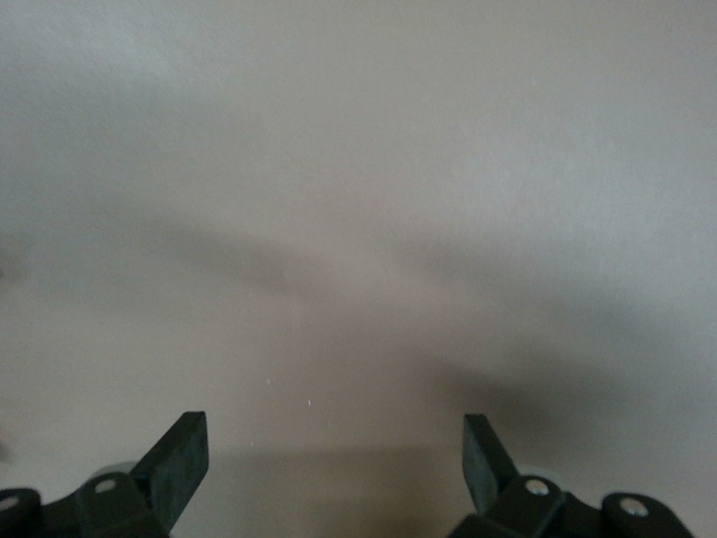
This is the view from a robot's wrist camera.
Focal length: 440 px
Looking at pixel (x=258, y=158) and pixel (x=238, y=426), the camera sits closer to pixel (x=258, y=158).
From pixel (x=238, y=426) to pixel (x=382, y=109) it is 258 millimeters.
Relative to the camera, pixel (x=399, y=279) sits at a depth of 310 millimeters.
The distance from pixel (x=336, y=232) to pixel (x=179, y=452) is 194 millimeters.
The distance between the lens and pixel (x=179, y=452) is 128 millimeters.
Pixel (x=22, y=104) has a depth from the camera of 272 millimeters.
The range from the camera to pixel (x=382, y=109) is 279 millimeters.
